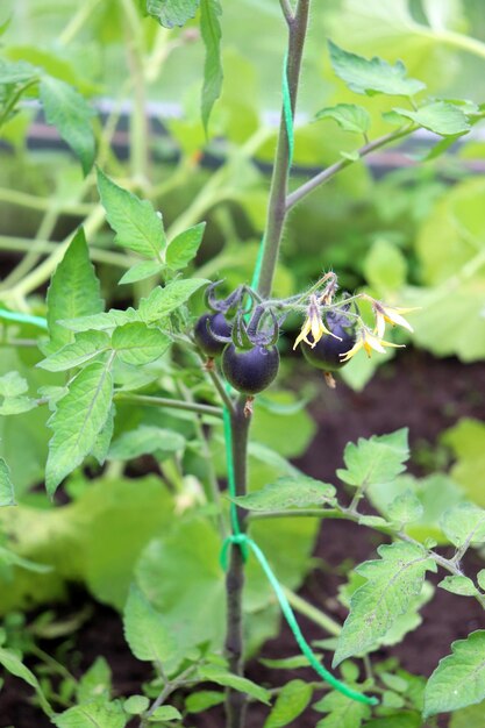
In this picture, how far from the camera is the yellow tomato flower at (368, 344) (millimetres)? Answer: 668 mm
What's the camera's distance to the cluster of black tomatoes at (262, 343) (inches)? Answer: 26.9 in
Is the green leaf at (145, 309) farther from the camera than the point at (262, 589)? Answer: no
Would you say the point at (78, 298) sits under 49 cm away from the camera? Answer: no
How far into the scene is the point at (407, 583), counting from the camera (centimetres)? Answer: 67.3 cm
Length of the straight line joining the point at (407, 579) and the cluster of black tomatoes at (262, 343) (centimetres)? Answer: 12.9 cm
